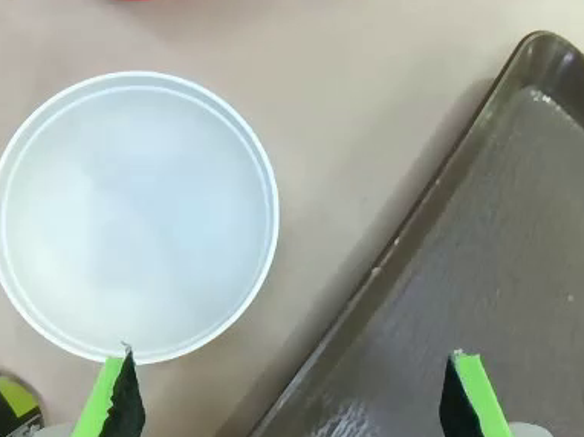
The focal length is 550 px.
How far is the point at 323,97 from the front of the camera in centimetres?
27.1

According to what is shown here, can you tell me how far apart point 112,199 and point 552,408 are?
0.805 ft

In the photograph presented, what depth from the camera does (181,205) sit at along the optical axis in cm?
24.9

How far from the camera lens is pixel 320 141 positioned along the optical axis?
0.267 meters

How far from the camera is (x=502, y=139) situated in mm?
278

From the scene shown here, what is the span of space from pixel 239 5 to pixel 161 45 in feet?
0.150

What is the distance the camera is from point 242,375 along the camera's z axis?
0.245m

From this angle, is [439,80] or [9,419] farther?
[439,80]

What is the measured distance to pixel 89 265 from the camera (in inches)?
9.54

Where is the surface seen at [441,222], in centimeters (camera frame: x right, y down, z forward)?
(7.3, 0.2, 26.5)

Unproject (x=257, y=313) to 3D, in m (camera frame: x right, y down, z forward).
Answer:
(-0.016, 0.044, 0.251)

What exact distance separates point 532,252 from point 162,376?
0.634 feet

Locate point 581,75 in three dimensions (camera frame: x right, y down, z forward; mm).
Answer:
(159, -78, 269)

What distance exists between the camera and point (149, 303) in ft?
0.801

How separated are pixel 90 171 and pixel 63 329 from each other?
0.081m

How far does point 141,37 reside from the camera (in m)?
0.262

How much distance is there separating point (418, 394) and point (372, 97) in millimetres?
148

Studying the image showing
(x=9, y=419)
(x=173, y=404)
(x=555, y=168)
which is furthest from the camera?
(x=555, y=168)

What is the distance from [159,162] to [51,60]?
8.2 cm

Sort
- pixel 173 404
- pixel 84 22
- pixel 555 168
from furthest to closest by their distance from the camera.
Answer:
pixel 555 168 > pixel 84 22 > pixel 173 404

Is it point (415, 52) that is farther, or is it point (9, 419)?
point (415, 52)

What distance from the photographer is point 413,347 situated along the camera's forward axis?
9.98 inches

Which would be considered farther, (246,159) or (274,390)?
(274,390)
